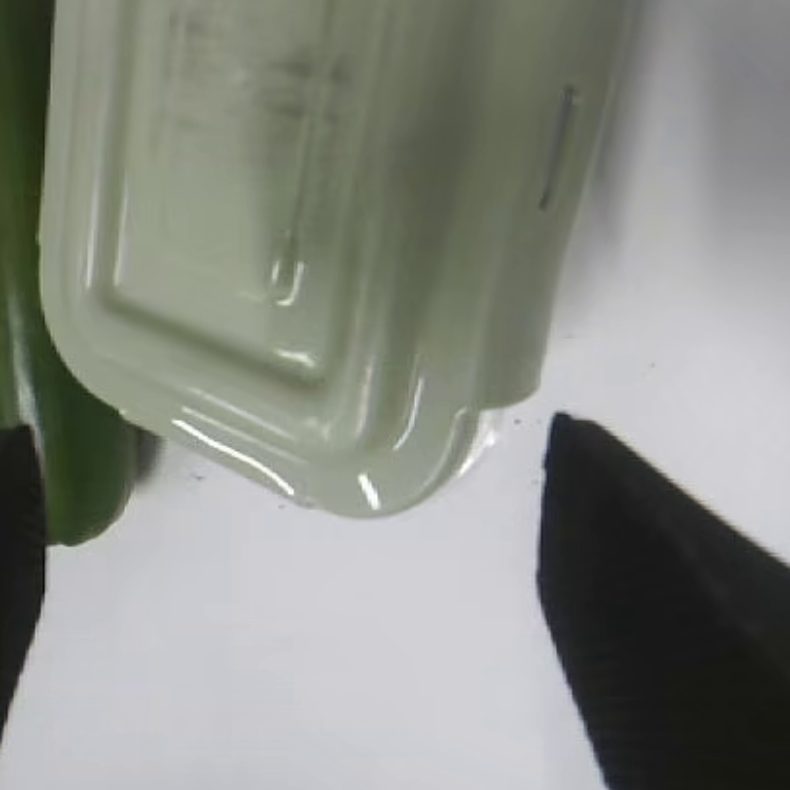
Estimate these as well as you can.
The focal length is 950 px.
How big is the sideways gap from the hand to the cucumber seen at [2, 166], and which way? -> Left: 0.067m.
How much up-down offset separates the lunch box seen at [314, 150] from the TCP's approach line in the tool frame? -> Up: 0.030m.
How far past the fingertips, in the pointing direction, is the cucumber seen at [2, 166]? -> 0.126m.
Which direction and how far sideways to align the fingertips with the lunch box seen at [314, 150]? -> Right: 0.005m.
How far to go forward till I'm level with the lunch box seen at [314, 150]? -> 0.049m.
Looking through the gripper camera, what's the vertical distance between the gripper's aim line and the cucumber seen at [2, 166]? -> Up: 0.004m.
